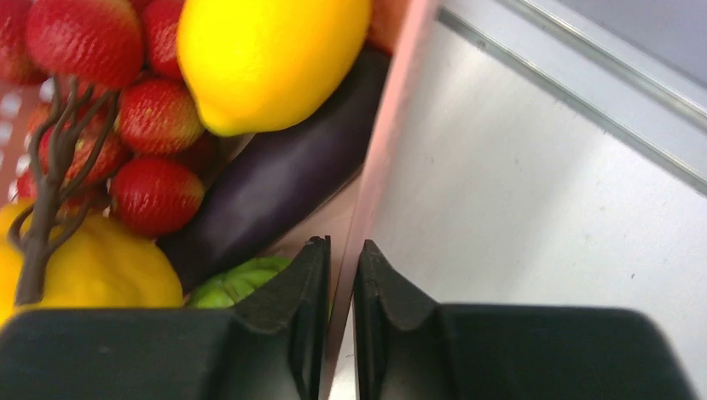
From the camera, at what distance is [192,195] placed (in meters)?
0.160

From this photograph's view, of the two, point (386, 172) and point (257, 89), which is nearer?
point (257, 89)

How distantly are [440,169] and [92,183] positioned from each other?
0.540ft

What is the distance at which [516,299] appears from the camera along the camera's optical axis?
0.198 m

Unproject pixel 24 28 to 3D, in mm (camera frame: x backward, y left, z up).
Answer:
(-136, 124, 65)

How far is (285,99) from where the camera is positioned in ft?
0.423

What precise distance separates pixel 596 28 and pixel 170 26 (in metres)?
0.222

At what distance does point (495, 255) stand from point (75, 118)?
20.0 centimetres

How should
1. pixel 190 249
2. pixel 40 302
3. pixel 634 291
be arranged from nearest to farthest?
pixel 40 302 → pixel 190 249 → pixel 634 291

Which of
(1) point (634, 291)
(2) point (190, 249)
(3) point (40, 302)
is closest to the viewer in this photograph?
(3) point (40, 302)

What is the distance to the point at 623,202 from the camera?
192 mm

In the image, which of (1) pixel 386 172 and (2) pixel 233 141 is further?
(1) pixel 386 172

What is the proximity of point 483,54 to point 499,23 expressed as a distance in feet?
0.077

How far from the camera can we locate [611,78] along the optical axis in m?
0.204

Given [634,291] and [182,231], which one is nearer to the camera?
[182,231]

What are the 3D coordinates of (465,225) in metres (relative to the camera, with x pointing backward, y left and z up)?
(-0.204, -0.061, -0.014)

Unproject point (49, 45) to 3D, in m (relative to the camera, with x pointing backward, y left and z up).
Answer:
(-0.125, 0.106, 0.053)

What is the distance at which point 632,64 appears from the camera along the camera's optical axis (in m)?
0.204

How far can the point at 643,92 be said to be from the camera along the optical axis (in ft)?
0.661

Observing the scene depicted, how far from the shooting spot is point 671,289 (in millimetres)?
186

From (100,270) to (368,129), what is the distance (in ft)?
0.383

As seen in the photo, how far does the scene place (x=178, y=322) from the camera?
3.2 centimetres

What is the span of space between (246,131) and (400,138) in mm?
98
